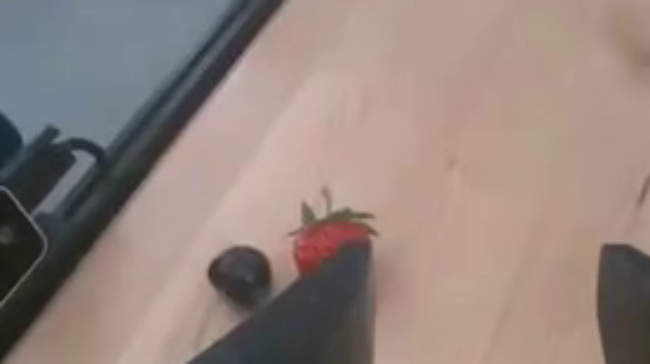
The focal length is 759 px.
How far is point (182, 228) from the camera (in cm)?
35.3
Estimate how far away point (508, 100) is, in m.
0.391
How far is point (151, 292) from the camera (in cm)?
33.0
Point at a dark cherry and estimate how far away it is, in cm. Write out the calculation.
Position in the image: (239, 268)
Opposite edges: (223, 296), (265, 255)
Size in the image = √((265 − 223)² + (296 − 255)²) = 59 px
Real size ≈ 2.4 cm
Depth = focal length × real size / size in the image = 759 × 2.4 / 59 = 30.9 cm
